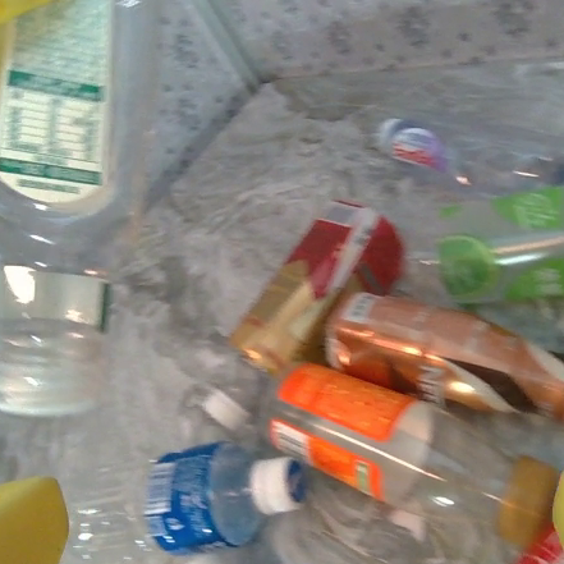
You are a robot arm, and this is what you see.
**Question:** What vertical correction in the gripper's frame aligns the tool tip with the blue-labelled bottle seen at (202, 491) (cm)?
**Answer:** 14.3 cm down

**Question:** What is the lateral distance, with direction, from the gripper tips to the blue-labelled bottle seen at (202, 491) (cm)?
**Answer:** 5.8 cm to the left

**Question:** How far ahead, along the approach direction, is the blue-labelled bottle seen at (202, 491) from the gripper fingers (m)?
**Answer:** 0.142 m

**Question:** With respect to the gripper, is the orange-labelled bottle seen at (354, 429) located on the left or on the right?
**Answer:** Right

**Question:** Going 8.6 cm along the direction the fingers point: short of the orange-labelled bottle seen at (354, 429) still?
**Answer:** Yes

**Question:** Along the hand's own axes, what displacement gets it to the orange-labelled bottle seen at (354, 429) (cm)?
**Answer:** 2.6 cm to the right, 9.6 cm down and 13.9 cm forward

